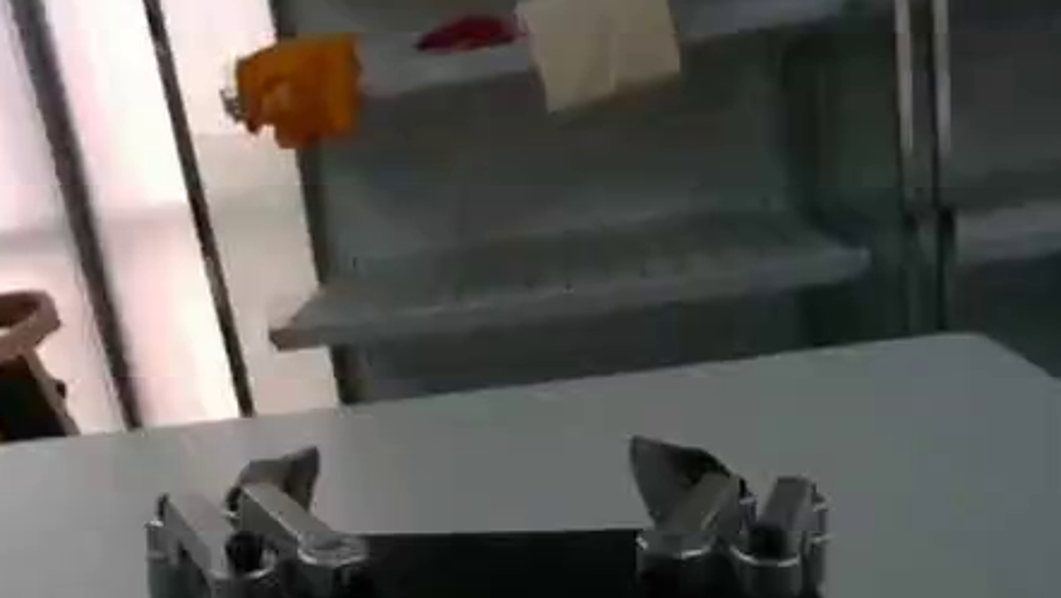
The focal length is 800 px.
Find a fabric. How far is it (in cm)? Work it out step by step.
Location: (603, 39)
Edge pixels: (534, 57), (671, 20)
Apparent size = sqrt((671 - 534)**2 + (57 - 20)**2) = 142 px
Physical size ~ 18.8 cm
Distance = focal length * physical size / apparent size = 800 * 18.8 / 142 = 105.9 cm
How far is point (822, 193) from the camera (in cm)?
134.4
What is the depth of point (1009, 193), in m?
1.356
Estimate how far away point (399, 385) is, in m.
1.608
